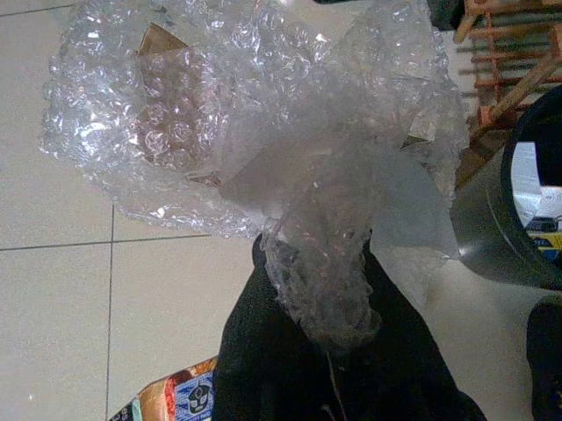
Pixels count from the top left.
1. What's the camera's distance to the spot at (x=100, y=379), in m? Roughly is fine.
That's 0.66 meters.
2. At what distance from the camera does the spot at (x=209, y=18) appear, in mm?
About 117 millimeters from the camera.
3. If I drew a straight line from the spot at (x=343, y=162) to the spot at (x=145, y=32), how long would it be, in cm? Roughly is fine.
Close to 9 centimeters.
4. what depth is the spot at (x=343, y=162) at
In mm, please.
Around 75 millimeters.
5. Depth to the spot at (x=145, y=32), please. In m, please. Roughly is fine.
About 0.12 meters.
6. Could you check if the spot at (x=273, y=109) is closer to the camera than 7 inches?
Yep.
